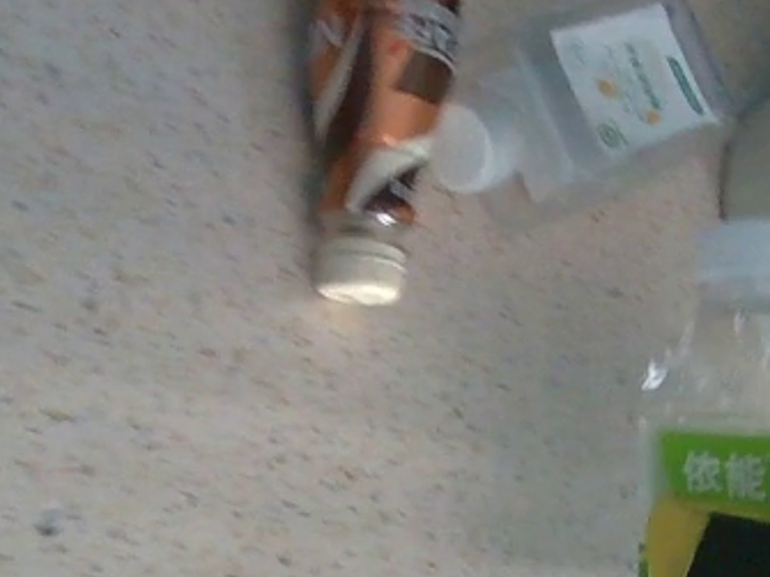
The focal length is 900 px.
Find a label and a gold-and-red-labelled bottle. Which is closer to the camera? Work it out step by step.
Label: pixel (624, 63), depth: about 40.1 cm
Gold-and-red-labelled bottle: pixel (382, 37), depth: about 32.6 cm
Comparison: 32.6 < 40.1
Closer: gold-and-red-labelled bottle
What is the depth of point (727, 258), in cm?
27.5
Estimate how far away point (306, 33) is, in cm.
37.3
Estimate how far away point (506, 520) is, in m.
0.37
